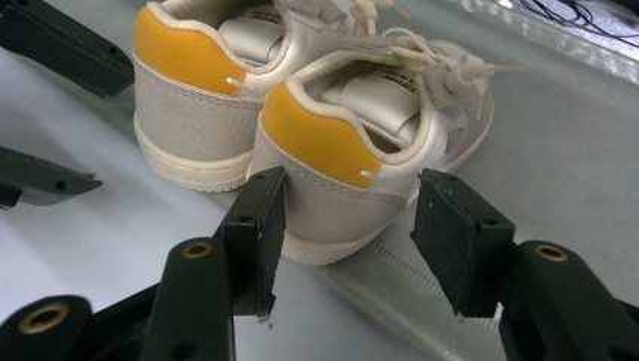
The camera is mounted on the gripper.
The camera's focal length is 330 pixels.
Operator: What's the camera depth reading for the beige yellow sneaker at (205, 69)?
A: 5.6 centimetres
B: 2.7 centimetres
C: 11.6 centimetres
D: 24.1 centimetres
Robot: C
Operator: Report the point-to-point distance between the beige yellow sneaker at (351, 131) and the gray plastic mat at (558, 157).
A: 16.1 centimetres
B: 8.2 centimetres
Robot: A
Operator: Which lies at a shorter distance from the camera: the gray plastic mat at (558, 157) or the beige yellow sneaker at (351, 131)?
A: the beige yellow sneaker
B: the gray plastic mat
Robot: A
